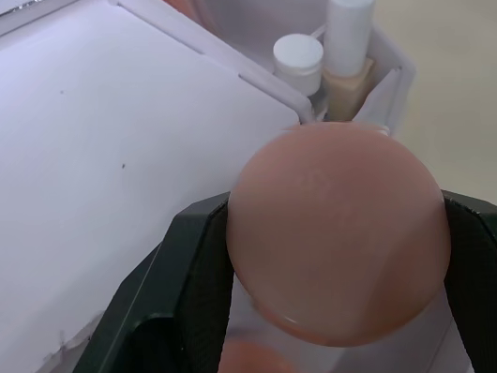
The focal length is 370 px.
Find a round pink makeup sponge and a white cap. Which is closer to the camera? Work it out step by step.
Round pink makeup sponge: at (338, 233), depth: about 7.8 cm
White cap: at (351, 6), depth: about 18.7 cm
Comparison: 7.8 < 18.7
Answer: round pink makeup sponge
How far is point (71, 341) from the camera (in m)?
0.093
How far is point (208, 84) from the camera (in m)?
0.146
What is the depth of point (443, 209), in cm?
8.5
